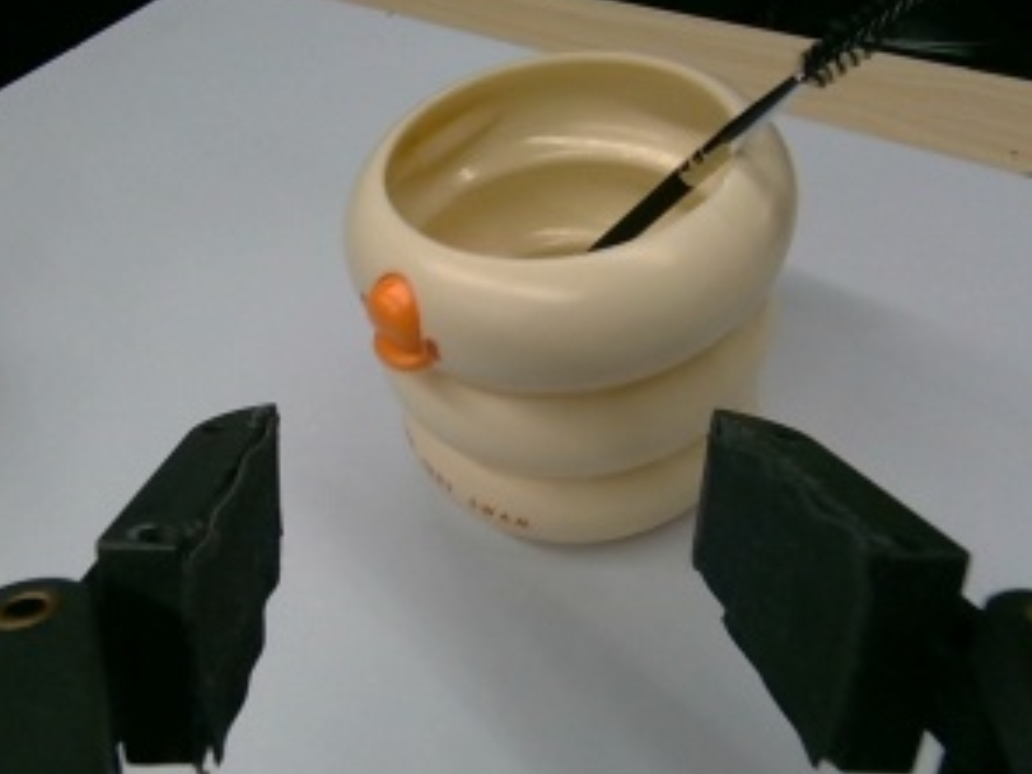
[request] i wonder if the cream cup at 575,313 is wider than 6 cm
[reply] yes
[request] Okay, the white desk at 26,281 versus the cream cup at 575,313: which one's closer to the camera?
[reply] Pretty sure it's the cream cup.
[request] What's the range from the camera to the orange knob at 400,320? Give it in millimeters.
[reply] Somewhere near 161 mm.
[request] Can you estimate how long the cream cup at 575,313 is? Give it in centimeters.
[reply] close to 12.7 cm
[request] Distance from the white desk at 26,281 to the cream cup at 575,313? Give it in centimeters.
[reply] roughly 30.6 cm
